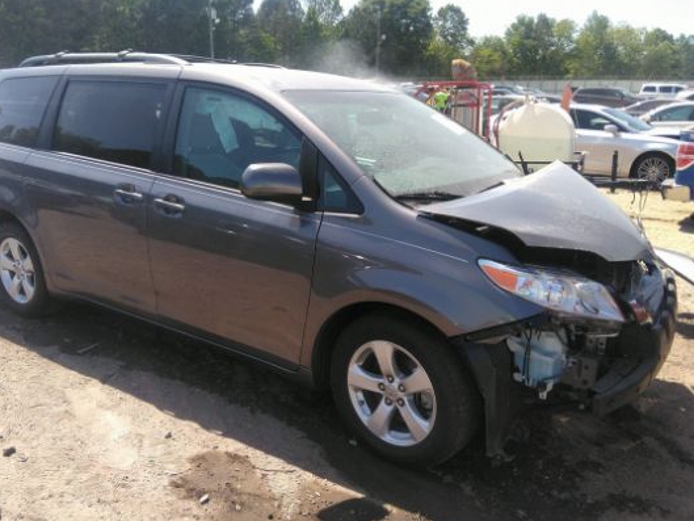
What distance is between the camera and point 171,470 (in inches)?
120

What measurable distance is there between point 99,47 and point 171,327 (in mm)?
62386

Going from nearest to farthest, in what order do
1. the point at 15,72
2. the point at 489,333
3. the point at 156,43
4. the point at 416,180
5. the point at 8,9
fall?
the point at 489,333 < the point at 416,180 < the point at 15,72 < the point at 8,9 < the point at 156,43

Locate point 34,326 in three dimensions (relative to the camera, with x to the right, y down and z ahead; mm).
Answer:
(-2319, 487, 4689)

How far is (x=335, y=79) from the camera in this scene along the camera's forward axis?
159 inches

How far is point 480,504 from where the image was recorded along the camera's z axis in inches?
114

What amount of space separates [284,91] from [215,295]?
3.86 feet

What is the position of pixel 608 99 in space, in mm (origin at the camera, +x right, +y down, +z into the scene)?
(10278, -6363, 25785)

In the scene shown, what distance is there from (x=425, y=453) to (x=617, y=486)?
0.92 m

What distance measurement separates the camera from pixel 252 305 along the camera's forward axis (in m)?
3.38

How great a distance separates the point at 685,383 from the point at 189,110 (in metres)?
3.45

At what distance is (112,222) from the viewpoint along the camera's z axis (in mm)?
3887

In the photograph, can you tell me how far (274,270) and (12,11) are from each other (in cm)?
6376

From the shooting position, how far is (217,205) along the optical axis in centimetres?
345

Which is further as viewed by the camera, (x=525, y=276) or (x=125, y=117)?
(x=125, y=117)

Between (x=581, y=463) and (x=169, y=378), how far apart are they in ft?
7.85

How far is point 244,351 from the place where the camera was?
11.5ft

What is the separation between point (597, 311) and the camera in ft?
9.20

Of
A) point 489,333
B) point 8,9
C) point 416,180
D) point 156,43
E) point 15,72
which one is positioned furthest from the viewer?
point 156,43

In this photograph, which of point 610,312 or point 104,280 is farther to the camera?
point 104,280

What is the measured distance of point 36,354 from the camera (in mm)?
4241

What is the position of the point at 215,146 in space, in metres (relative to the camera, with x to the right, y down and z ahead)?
(-0.74, -0.65, 3.61)

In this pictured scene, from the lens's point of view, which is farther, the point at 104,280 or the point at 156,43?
the point at 156,43
